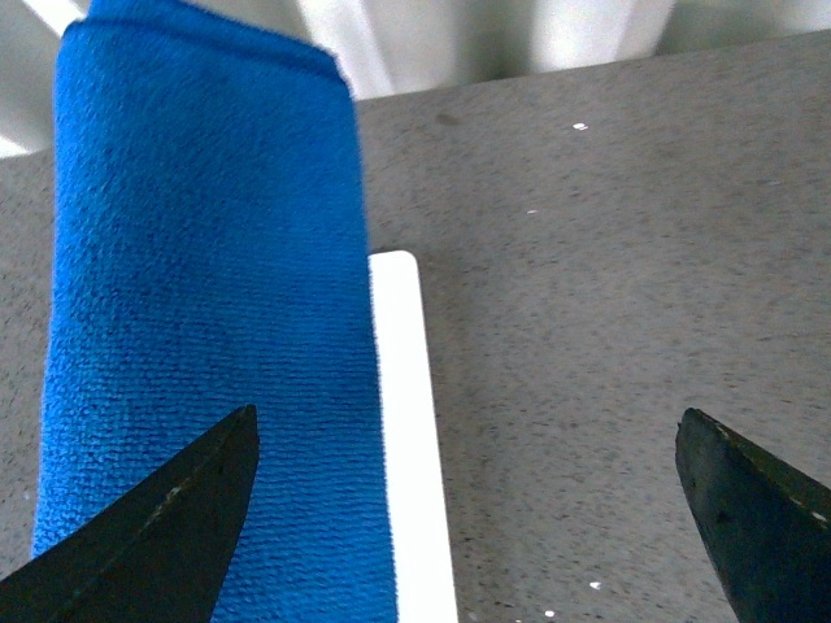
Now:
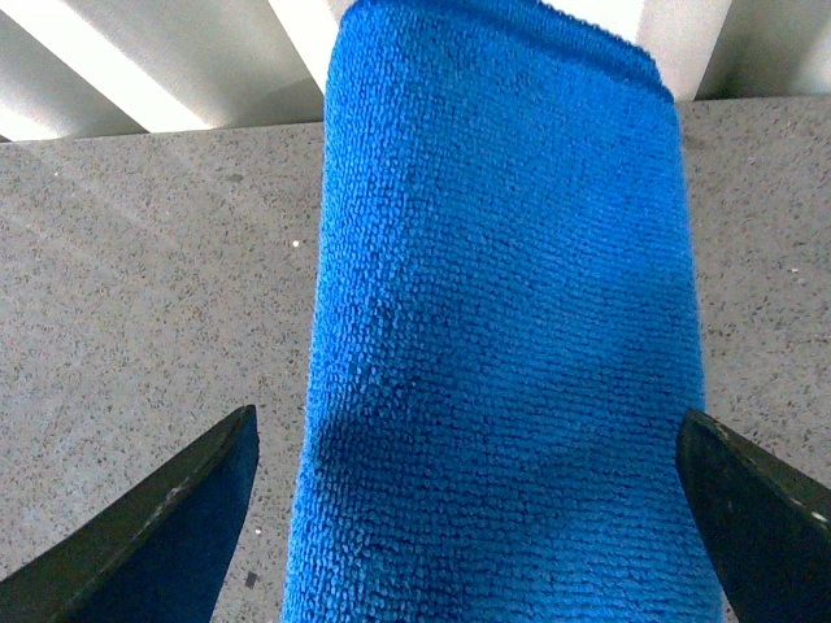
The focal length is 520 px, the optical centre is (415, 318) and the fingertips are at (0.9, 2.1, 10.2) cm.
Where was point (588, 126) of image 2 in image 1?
[268, 107]
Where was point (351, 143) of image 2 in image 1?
[65, 133]
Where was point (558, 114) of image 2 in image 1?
[240, 100]
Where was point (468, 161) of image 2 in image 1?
[157, 137]
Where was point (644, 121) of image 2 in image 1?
[318, 99]
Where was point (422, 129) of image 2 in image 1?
[117, 116]
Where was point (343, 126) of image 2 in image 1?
[60, 122]
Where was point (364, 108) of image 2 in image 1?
[73, 106]
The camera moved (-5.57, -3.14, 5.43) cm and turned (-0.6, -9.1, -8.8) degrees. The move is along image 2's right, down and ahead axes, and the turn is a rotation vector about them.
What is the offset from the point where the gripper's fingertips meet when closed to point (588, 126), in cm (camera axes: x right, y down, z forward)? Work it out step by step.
Match in image 1: (268, 107)
Lens distortion: small
Without the rotation = (268, 107) rotated by (0.6, 9.1, 8.8) degrees = (387, 93)
Disparity in x = 387 - 588 = -201 px
Pixels from centre = 387 - 415 = -28 px
Depth = (focal length × move right - pixels from centre × move ahead) / disparity = (520 × (-5.57) - (-28) × 5.43) / (-201) = (-2896.4 - (-152.04)) / (-201) = -2744.36 / (-201) = 13.7 cm
Right of the camera = (x - centre x) × depth / focal length = (588 - 415) × 13.7 / 520 = 4.6 cm
Down from the camera = (y - centre y) × depth / focal length = (126 - 318) × 13.7 / 520 = -5.1 cm
From the fingertips = (right, down, depth) - fingertips = (4.6, -5.1, 13.7) - (0.9, 2.1, 10.2) = (3.7, -7.2, 3.5) cm
Between the fingers? no
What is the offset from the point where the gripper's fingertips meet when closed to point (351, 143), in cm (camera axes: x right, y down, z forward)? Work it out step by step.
Match in image 1: (65, 133)
Lens distortion: small
Without the rotation = (65, 133) rotated by (0.6, 9.1, 8.8) degrees = (202, 101)
Disparity in x = 202 - 351 = -149 px
Pixels from centre = 202 - 415 = -213 px
Depth = (focal length × move right - pixels from centre × move ahead) / disparity = (520 × (-5.57) - (-213) × 5.43) / (-149) = (-2896.4 - (-1156.59)) / (-149) = -1739.81 / (-149) = 11.7 cm
Right of the camera = (x - centre x) × depth / focal length = (351 - 415) × 11.7 / 520 = -1.4 cm
Down from the camera = (y - centre y) × depth / focal length = (143 - 318) × 11.7 / 520 = -3.9 cm
From the fingertips = (right, down, depth) - fingertips = (-1.4, -3.9, 11.7) - (0.9, 2.1, 10.2) = (-2.3, -6.0, 1.5) cm
Between the fingers? no
